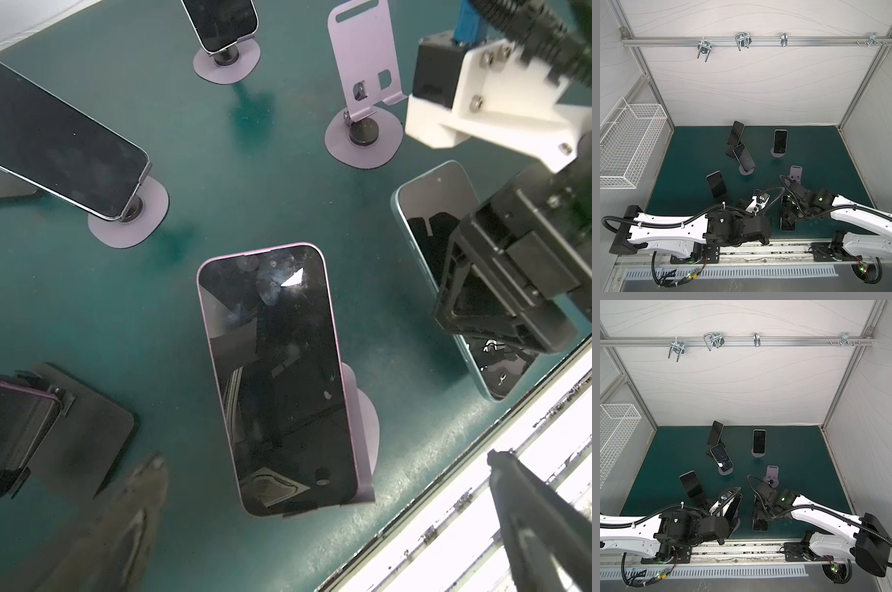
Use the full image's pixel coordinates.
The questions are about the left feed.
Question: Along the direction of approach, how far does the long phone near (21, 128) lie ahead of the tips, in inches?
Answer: About 8.9 inches, forward only.

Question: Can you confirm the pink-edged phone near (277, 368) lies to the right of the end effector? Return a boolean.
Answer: false

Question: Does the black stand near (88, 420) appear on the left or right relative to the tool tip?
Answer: Should be left.

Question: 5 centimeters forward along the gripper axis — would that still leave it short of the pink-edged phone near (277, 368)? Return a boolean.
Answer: true

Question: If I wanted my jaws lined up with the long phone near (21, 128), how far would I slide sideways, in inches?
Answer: It comes to 9.3 inches to the left.

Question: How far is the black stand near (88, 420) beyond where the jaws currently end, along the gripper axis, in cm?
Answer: It's 14.1 centimeters.

